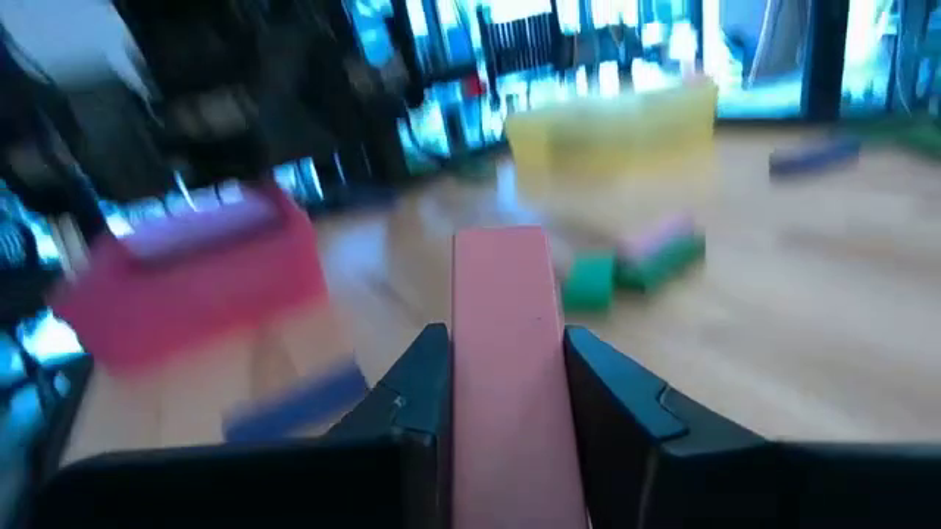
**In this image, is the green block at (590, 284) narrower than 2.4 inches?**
yes

